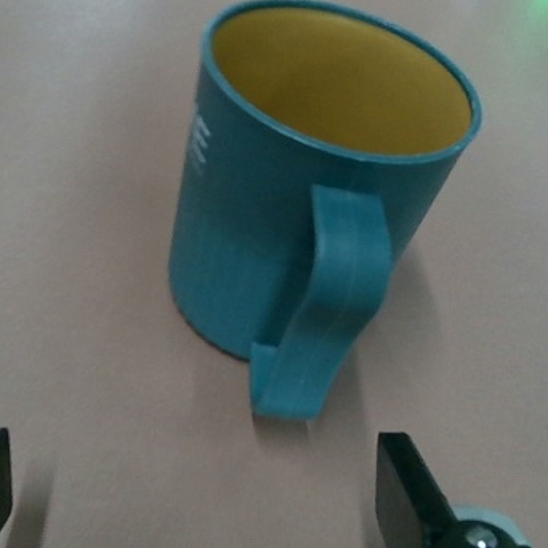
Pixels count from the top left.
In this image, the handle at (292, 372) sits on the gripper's right.
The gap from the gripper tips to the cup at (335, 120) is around 12 cm.
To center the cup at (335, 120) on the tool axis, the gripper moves 5 cm right and 9 cm up.
